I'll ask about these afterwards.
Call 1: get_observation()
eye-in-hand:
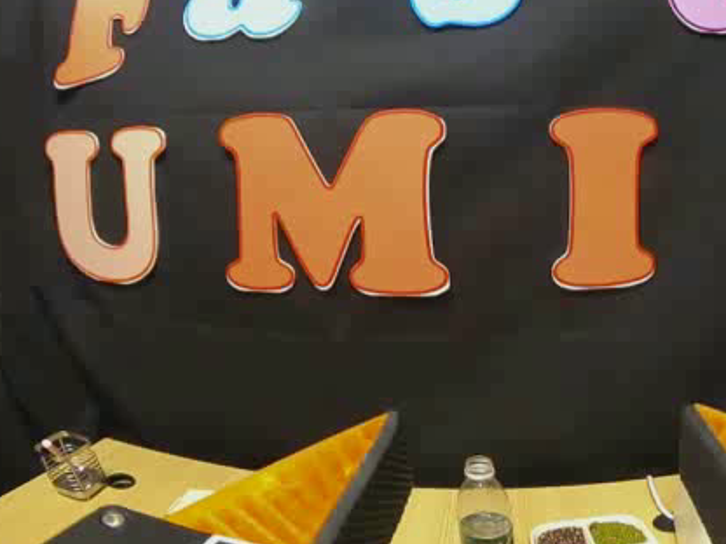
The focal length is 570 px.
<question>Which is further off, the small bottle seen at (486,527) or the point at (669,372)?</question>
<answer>the point at (669,372)</answer>
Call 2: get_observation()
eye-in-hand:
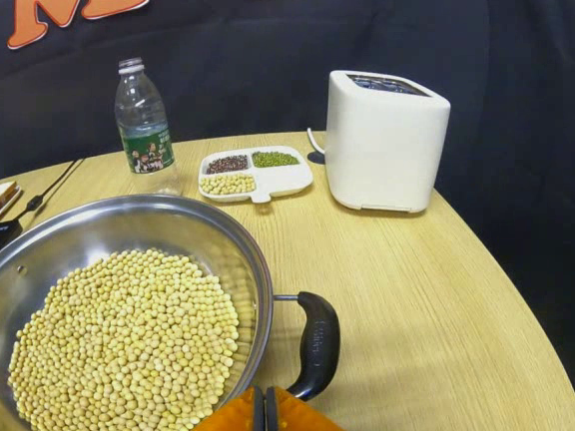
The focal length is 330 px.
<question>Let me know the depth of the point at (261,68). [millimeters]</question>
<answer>598 mm</answer>
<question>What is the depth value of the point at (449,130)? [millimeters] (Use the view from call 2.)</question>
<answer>673 mm</answer>
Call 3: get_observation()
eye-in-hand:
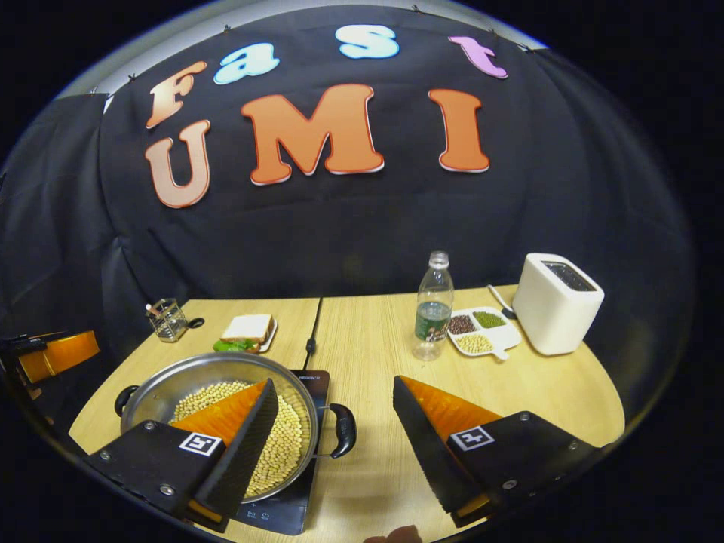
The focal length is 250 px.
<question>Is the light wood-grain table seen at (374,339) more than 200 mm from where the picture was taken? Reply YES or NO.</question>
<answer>YES</answer>
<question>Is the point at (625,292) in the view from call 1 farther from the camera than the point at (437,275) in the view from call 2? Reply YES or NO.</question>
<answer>YES</answer>
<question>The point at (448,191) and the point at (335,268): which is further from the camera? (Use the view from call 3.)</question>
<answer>the point at (335,268)</answer>
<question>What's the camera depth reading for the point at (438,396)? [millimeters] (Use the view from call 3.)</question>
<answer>110 mm</answer>
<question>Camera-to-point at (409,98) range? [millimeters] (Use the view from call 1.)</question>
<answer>797 mm</answer>
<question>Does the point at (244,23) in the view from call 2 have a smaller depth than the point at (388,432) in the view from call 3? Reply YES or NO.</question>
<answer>NO</answer>
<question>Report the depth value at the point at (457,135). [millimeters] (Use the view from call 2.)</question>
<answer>675 mm</answer>
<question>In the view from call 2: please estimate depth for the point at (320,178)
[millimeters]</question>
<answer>452 mm</answer>
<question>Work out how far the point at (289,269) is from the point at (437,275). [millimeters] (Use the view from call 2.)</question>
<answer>144 mm</answer>
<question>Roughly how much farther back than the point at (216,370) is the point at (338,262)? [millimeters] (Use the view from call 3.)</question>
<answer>410 mm</answer>
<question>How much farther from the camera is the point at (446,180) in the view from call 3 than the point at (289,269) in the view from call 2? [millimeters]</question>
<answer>294 mm</answer>
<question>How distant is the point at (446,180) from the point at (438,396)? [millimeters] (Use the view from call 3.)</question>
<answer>621 mm</answer>
